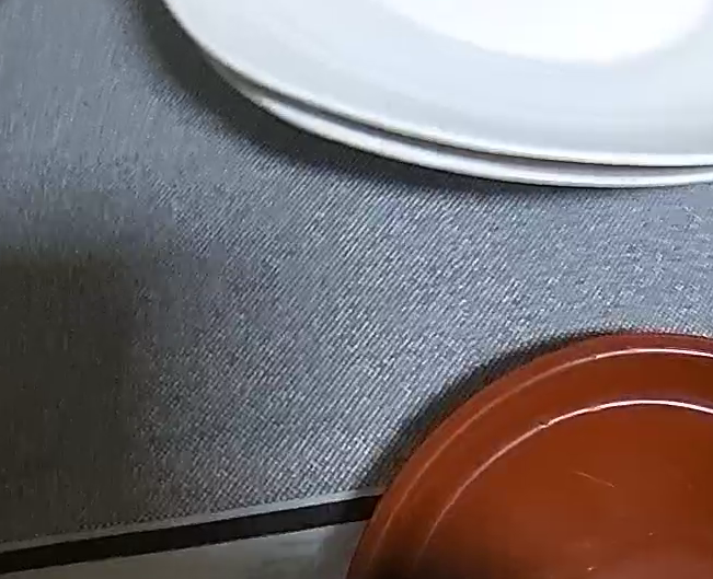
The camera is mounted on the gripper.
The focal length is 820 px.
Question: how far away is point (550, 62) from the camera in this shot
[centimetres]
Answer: 20.9 centimetres.

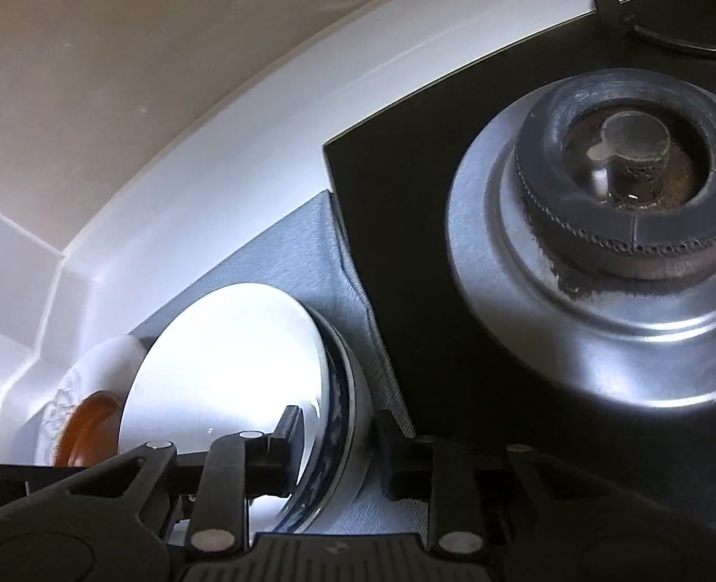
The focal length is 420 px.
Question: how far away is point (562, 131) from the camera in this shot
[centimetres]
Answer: 16.8 centimetres.

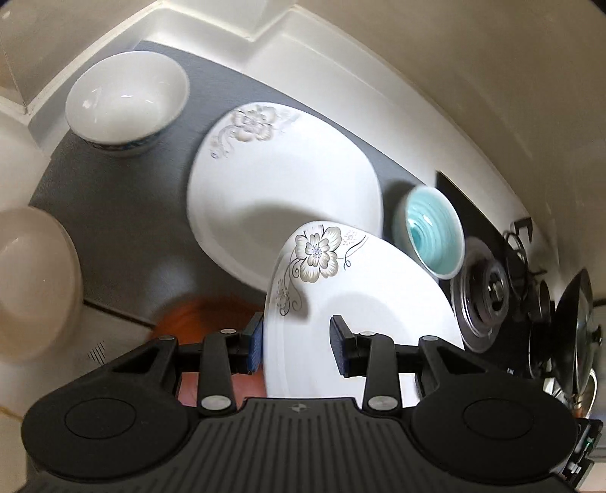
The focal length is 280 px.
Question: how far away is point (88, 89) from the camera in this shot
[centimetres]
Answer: 17.6 centimetres.

